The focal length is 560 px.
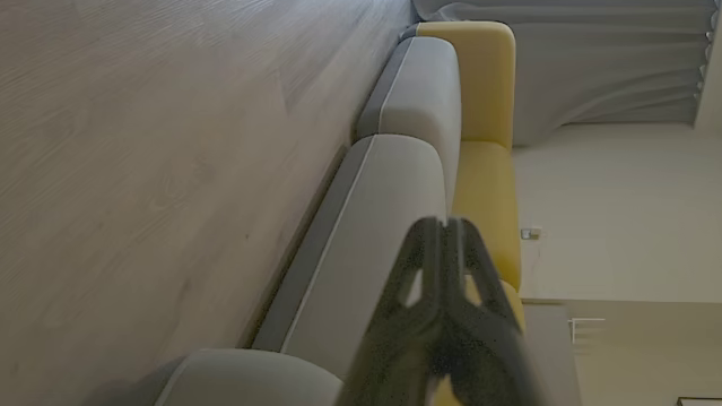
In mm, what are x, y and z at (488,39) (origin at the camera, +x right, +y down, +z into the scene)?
(702, -916, 2969)

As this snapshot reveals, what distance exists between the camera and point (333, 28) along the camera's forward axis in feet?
5.99

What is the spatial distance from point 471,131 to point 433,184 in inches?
60.81

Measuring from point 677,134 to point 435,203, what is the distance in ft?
10.38

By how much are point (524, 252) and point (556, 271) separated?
201 mm

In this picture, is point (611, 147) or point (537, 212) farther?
point (611, 147)

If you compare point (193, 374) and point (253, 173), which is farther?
point (253, 173)

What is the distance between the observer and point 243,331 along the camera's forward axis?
1.23m

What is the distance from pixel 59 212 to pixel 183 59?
358 mm

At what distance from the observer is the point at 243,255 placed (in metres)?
1.22

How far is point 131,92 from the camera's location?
842 millimetres

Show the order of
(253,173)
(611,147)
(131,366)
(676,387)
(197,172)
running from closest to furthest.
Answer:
1. (131,366)
2. (197,172)
3. (253,173)
4. (676,387)
5. (611,147)

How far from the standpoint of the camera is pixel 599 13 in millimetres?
3608

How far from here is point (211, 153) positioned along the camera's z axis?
1.07m

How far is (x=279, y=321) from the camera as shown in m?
1.21

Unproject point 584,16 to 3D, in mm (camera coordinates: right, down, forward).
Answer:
(1557, -1314, 3620)

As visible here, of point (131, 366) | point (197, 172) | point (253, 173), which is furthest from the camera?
point (253, 173)

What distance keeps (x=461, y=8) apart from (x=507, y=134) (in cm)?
108.4

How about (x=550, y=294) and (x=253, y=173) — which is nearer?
(x=253, y=173)

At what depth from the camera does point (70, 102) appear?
72.8 centimetres

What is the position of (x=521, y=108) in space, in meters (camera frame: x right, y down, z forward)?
(1.132, -0.676, 3.789)

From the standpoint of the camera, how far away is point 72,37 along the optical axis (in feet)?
2.37

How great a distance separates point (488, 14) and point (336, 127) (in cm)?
228.7
